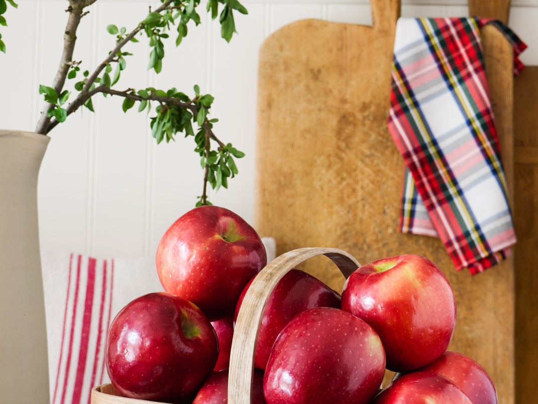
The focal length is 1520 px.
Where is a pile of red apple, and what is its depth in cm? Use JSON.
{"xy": [299, 337], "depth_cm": 96.2}
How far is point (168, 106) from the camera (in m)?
1.330
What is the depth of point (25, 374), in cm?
123.5
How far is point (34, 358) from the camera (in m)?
1.244
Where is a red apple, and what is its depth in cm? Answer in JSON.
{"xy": [324, 366], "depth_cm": 94.8}
